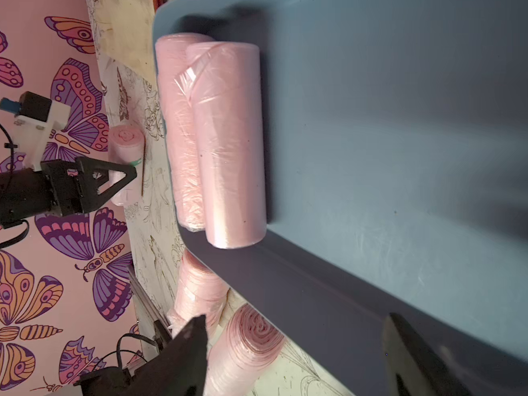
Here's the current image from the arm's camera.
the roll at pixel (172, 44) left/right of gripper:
left
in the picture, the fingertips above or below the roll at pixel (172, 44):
below
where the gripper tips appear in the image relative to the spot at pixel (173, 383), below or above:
above
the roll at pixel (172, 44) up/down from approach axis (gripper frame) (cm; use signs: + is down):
-8.2
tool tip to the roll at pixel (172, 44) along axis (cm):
14.4
